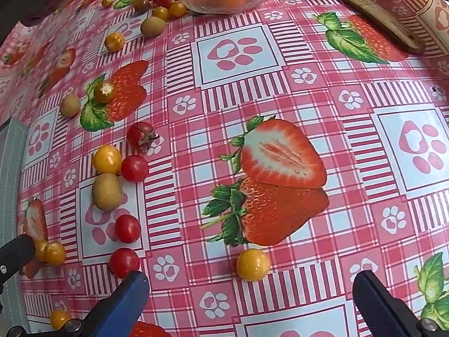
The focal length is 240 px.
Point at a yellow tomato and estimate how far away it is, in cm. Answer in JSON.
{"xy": [252, 264], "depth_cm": 13.2}
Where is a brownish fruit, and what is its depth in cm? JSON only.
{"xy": [153, 25], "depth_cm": 19.0}
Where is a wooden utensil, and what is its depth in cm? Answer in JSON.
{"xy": [414, 43], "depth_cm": 15.6}
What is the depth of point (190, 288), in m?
0.15
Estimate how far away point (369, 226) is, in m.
0.14
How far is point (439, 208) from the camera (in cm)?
13.6
